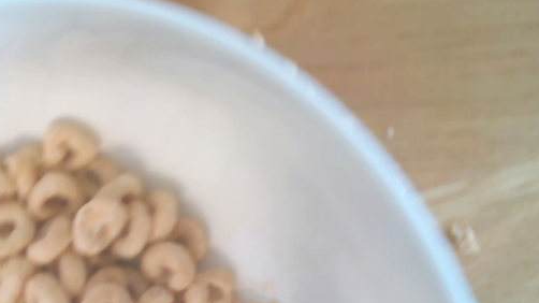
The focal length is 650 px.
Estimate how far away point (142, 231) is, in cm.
16.4
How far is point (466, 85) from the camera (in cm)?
16.0
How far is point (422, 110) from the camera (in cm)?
16.1
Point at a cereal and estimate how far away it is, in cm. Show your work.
Position in the image: (69, 272)
Opposite edges: (72, 254), (72, 294)
Span in the image = 294 - 254 = 40 px
True span ≈ 1.0 cm
Distance from the camera = focal length × true span / span in the image = 650 × 1.0 / 40 = 16.2 cm
